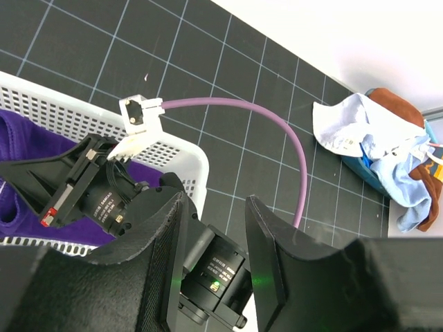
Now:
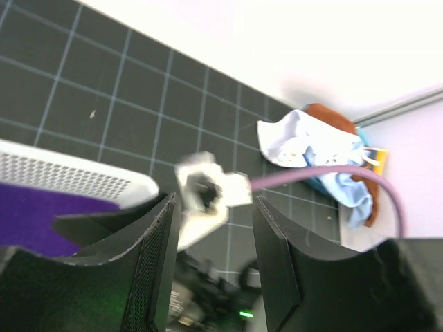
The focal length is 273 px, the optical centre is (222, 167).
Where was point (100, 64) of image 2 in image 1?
[157, 26]
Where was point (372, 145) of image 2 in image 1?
[438, 142]
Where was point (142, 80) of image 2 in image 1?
[198, 46]
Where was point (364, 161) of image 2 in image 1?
[427, 158]
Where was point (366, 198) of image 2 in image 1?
[426, 200]
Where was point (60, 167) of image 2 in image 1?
[112, 127]
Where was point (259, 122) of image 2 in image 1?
[314, 104]
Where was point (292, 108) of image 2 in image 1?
[352, 91]
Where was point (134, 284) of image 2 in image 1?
on the gripper
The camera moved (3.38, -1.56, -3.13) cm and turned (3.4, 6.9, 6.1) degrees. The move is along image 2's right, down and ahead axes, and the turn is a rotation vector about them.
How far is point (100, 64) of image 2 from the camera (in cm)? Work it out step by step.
In image 1: (157, 26)
Lens distortion: small
With the camera's turn undone = (157, 26) rotated by (-3.4, -6.9, -6.1) degrees = (109, 50)
Disparity in y = 50 - 64 = -14 px
Pixels from centre = 50 - 167 = -117 px
Depth = (focal length * move down - pixels from centre * move ahead) / disparity = (273 * (-1.56) - (-117) * (-3.13)) / (-14) = (-425.88 - 366.21) / (-14) = -792.09 / (-14) = 56.6 cm
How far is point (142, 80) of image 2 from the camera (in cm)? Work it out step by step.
In image 1: (198, 46)
Lens distortion: small
With the camera's turn undone = (198, 46) rotated by (-3.4, -6.9, -6.1) degrees = (153, 68)
Disparity in y = 68 - 80 = -12 px
Pixels from centre = 68 - 167 = -99 px
Depth = (focal length * move down - pixels from centre * move ahead) / disparity = (273 * (-1.56) - (-99) * (-3.13)) / (-12) = (-425.88 - 309.87) / (-12) = -735.75 / (-12) = 61.3 cm
